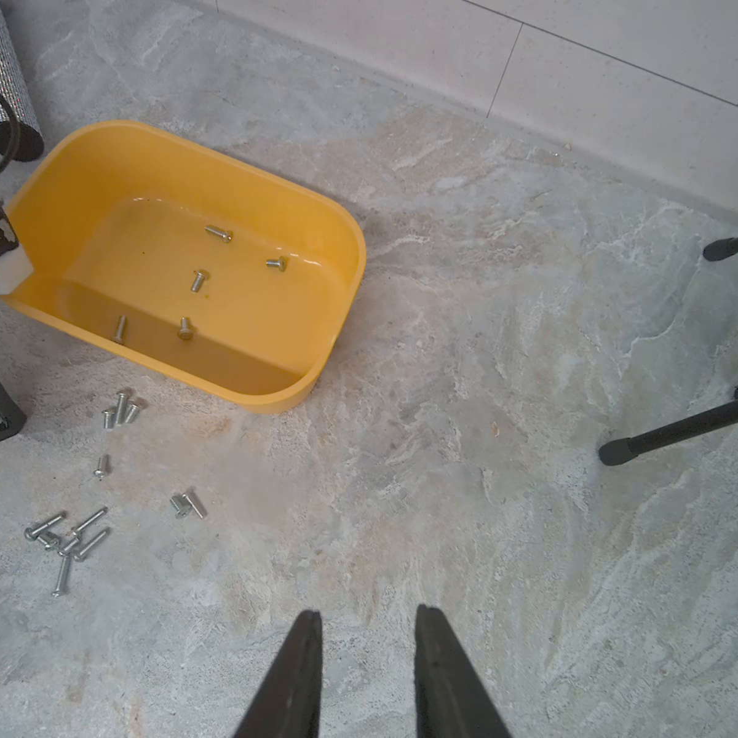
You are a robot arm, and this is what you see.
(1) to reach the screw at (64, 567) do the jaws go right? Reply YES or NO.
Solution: NO
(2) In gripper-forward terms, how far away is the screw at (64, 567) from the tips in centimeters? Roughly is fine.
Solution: 14 cm
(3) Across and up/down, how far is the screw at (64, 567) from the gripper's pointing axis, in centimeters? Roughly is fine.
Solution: left: 21 cm, down: 14 cm
